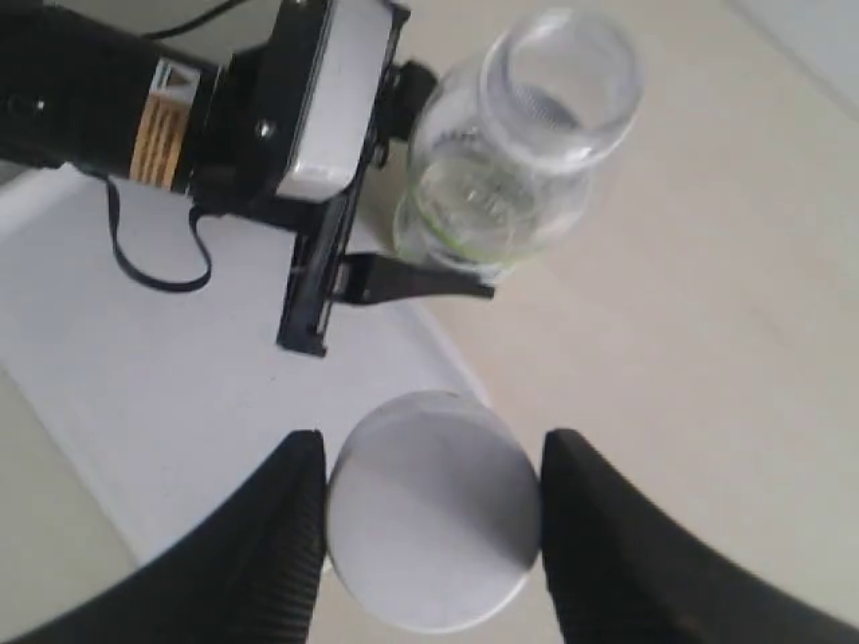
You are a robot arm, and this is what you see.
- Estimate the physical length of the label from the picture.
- Probably 4.2 centimetres.
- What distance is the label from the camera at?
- 22.7 centimetres, roughly.
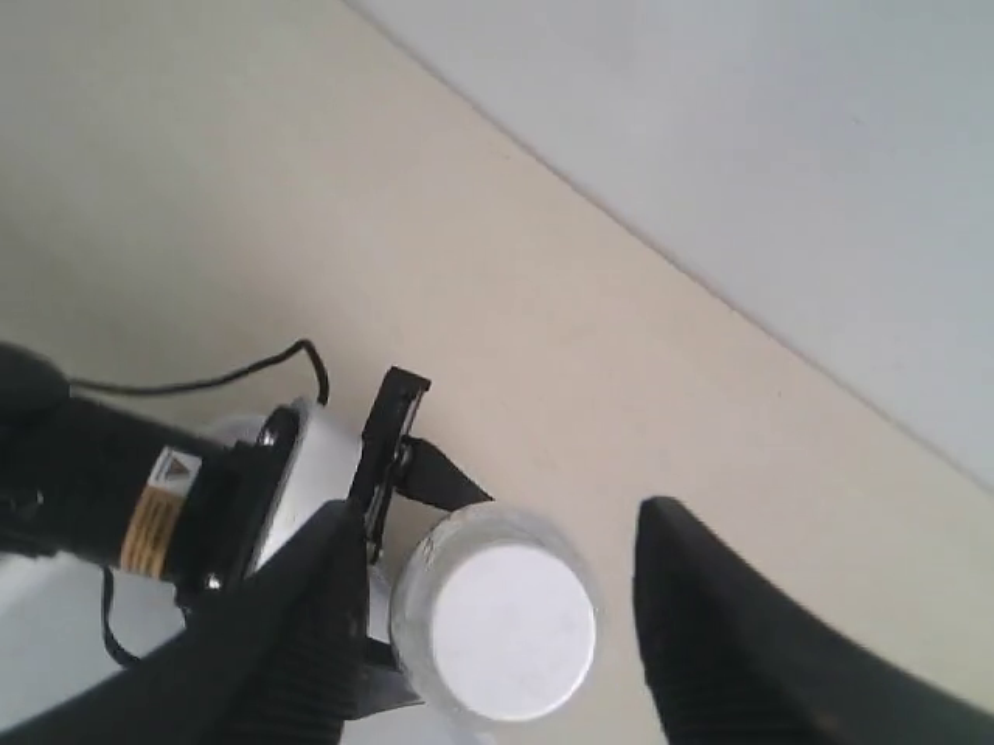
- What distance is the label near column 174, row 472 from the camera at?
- 28.1 centimetres, roughly.
